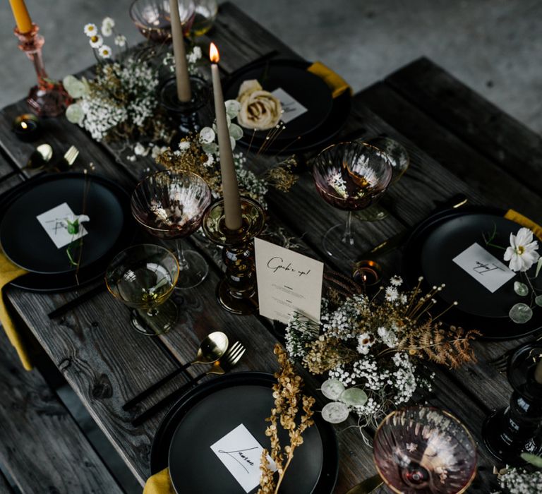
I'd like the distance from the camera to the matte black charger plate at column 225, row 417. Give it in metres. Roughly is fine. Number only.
1.4
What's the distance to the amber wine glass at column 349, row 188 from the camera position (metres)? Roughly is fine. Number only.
1.6
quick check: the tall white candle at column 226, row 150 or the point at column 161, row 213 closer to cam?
tall white candle at column 226, row 150
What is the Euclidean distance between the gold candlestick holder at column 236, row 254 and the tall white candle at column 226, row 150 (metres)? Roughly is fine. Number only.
0.2
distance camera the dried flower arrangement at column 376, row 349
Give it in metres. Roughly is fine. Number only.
1.4
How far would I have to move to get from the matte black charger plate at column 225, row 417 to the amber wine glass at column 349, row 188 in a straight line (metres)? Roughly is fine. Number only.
0.4
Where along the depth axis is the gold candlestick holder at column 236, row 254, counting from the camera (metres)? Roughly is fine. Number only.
1.4
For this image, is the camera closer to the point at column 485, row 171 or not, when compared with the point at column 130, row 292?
No.
